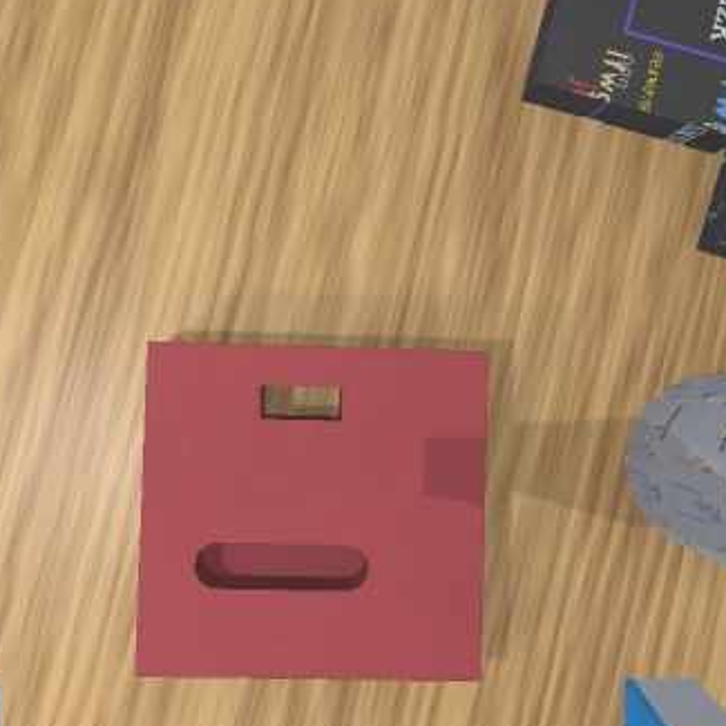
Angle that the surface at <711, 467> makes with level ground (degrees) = 90
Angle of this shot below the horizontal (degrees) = 87
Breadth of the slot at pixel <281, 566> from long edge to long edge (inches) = 0.7
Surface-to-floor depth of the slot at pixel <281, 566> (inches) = 0.9
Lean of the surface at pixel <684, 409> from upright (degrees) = 0
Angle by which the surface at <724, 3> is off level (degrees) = 0
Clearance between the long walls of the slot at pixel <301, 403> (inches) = 0.5
